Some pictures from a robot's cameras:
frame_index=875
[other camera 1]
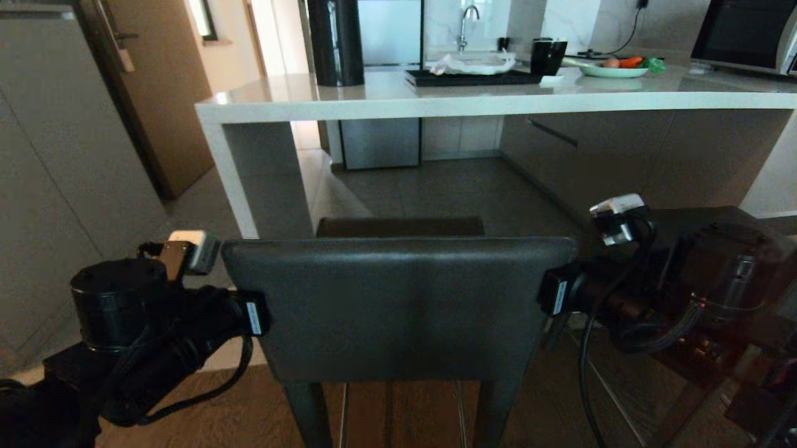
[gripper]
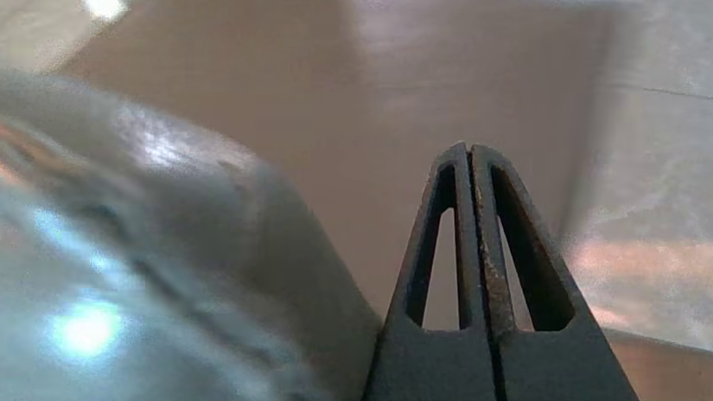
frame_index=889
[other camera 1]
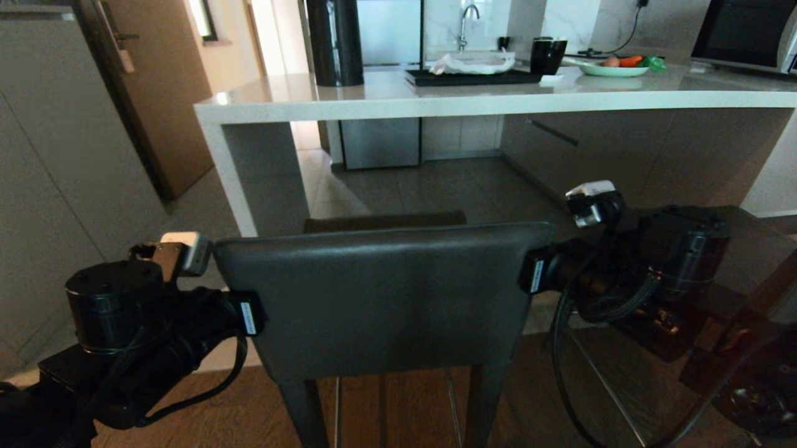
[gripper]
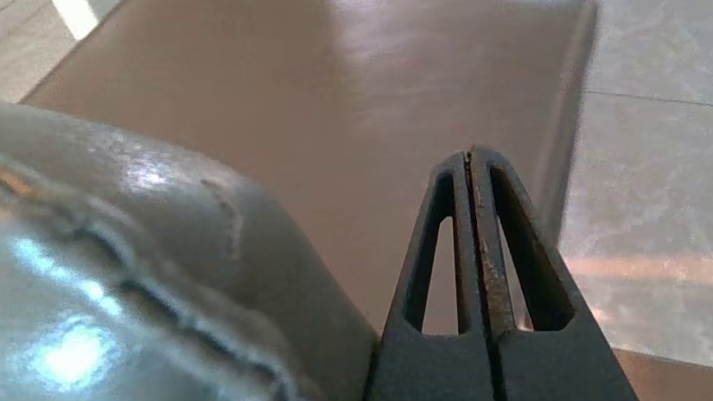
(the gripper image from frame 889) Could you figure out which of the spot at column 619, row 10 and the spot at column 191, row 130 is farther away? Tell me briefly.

My answer is the spot at column 619, row 10.

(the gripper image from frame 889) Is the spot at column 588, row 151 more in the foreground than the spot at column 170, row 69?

no

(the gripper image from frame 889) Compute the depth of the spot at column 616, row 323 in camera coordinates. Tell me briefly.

85.7 centimeters or so.

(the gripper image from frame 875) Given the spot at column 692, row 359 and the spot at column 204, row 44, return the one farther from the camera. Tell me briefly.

My answer is the spot at column 692, row 359.

